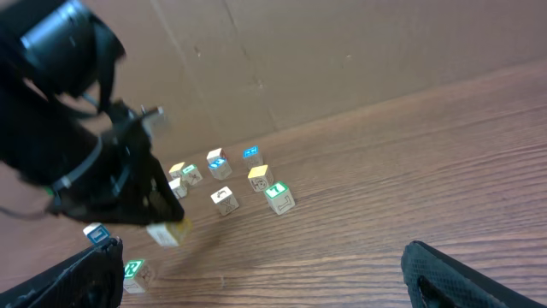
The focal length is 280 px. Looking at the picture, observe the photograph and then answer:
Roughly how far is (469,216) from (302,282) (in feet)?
0.602

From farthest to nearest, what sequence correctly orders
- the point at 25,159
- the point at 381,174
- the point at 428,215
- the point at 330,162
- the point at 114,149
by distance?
the point at 330,162
the point at 381,174
the point at 428,215
the point at 114,149
the point at 25,159

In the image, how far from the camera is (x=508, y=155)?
0.328 meters

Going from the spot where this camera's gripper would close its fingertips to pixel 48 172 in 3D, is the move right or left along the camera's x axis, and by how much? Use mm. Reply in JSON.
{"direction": "left", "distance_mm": 170}

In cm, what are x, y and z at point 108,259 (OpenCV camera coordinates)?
(-5.1, 3.3, 8.6)

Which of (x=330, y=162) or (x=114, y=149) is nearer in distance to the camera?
(x=114, y=149)

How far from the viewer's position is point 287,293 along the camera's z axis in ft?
0.931

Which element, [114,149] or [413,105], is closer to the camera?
[114,149]

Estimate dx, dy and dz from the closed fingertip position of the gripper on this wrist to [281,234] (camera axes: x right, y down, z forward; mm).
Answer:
(14, 71, 264)

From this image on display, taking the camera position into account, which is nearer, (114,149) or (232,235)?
(114,149)

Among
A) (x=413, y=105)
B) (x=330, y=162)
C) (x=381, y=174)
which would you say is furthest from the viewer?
(x=413, y=105)

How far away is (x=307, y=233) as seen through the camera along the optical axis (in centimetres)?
34.5

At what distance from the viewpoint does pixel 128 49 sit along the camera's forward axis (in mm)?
608

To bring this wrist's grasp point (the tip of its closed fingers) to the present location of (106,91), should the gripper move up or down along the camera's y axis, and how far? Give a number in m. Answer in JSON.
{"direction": "up", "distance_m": 0.086}

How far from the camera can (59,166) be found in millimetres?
212

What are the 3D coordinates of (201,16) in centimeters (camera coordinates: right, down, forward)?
(-13.8, -27.0, 54.7)

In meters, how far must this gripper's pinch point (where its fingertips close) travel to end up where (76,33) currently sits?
0.215

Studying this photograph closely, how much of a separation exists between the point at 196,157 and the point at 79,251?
0.305 m

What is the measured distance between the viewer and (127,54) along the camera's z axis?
2.018 ft

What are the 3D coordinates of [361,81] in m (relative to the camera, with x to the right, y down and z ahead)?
(0.184, -0.144, 0.559)

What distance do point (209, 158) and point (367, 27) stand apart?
0.395 meters

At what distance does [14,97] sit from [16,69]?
0.062 feet

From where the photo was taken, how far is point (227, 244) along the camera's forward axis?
38.1 centimetres

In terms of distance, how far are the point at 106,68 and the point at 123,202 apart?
11.1cm

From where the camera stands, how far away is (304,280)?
290mm

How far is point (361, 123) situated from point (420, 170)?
18.8cm

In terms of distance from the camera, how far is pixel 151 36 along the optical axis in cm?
58.4
